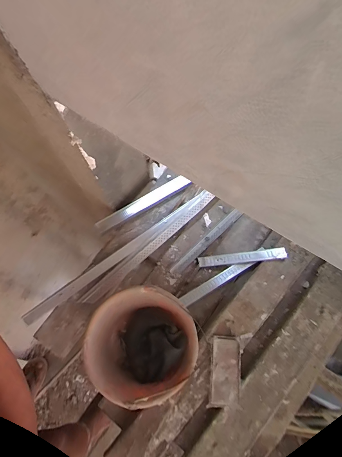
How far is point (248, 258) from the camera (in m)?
0.806
